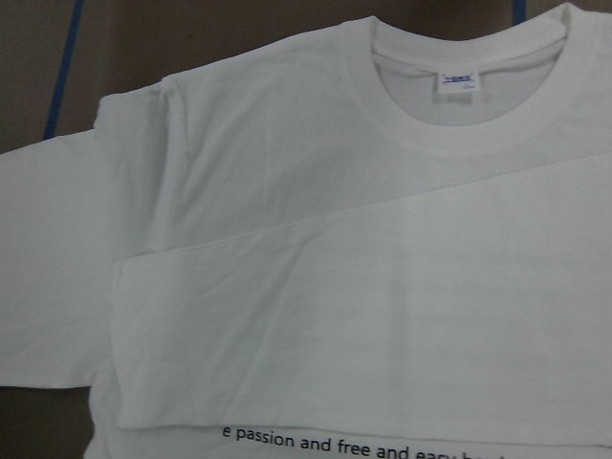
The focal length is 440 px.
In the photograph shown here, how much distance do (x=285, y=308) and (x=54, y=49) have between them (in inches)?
12.88

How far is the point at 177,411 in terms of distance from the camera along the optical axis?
322 mm

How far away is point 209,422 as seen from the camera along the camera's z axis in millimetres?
317

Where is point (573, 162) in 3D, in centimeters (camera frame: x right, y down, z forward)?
(19.3, -4.8, 32.0)

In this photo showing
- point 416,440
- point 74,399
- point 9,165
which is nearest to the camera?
point 416,440

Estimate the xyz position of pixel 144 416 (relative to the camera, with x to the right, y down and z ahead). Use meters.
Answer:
(-0.119, 0.138, 0.324)

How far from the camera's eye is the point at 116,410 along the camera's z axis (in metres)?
0.328

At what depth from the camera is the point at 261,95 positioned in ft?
1.205

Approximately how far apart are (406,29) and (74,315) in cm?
35.4

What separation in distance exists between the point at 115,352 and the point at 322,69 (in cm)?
27.8

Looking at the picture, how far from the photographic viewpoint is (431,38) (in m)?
0.357

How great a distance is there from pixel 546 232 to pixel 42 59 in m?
0.457

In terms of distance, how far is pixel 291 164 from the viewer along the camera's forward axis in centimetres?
35.1

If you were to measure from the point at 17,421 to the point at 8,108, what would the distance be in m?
0.272

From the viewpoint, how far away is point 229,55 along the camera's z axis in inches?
15.06

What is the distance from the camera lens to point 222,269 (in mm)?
340

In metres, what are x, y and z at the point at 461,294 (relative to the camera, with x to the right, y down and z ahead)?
(0.108, 0.046, 0.311)

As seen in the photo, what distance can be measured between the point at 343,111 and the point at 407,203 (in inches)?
3.58

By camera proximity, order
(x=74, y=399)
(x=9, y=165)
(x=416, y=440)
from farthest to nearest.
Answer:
(x=9, y=165) → (x=74, y=399) → (x=416, y=440)

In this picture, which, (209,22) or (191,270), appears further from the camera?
(209,22)

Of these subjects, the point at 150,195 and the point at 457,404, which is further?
the point at 150,195

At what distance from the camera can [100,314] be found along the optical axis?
13.63 inches

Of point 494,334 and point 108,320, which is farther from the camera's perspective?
point 108,320
